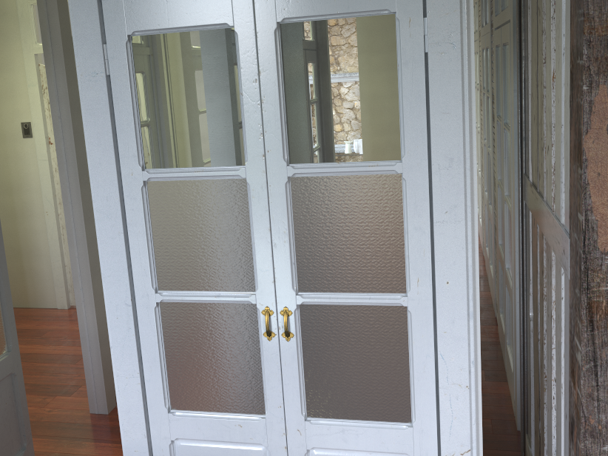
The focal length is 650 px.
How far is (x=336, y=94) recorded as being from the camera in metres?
2.01

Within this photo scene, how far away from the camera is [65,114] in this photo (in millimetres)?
3495

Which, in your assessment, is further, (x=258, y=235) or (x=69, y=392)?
(x=69, y=392)

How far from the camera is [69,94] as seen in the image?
11.4 feet

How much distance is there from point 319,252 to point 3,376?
1.74 metres

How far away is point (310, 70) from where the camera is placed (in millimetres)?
2003

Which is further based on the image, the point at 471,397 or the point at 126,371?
the point at 126,371

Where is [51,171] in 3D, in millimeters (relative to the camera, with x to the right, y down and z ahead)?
(-2122, -472, 5449)

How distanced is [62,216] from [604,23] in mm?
4894

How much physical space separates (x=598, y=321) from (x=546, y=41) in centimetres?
98

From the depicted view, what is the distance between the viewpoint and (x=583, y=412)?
5.89 feet

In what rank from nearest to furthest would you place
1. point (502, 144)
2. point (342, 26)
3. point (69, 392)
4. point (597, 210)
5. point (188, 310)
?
point (597, 210) → point (342, 26) → point (188, 310) → point (502, 144) → point (69, 392)

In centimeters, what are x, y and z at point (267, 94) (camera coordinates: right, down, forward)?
(-12, -42, 203)

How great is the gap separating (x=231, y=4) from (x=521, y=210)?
5.44 ft

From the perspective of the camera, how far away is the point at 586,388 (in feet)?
5.83

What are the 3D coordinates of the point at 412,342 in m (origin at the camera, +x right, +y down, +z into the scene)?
(0.35, 0.37, 2.14)

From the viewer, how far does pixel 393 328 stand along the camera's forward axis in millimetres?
2157

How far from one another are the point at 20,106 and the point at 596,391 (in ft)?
16.3

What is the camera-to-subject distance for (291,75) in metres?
2.02

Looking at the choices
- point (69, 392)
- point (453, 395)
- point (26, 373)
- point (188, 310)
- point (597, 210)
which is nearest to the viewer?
point (597, 210)

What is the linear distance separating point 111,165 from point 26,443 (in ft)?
5.57

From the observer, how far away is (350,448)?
2.28 metres
